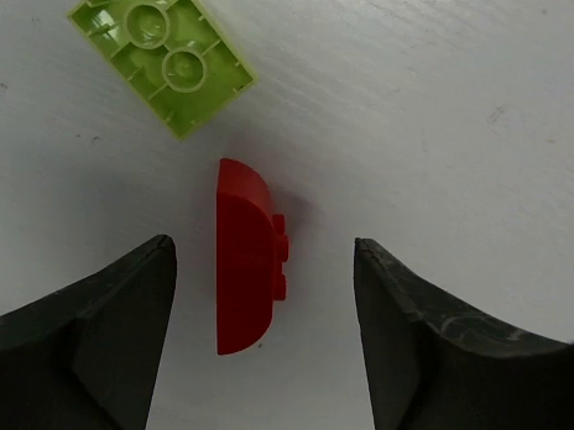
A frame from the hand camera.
Depth reading at the point at (264, 148)?
Options: 17.4 centimeters | 75.0 centimeters | 28.3 centimeters | 46.0 centimeters
Answer: 17.4 centimeters
What is the depth value of the point at (219, 340)?
Options: 17.1 centimeters | 35.6 centimeters
Answer: 17.1 centimeters
So is the point at (478, 257) further from the camera than 10 centimeters, would you say?
Options: No | Yes
Answer: Yes
For my depth test, please say which of the point at (530, 145) and the point at (24, 341) is the farther object.
Options: the point at (530, 145) | the point at (24, 341)
Answer: the point at (530, 145)
Depth to the point at (496, 349), please.
Options: 12.8 centimeters | 49.4 centimeters | 6.5 centimeters | 25.2 centimeters
Answer: 6.5 centimeters
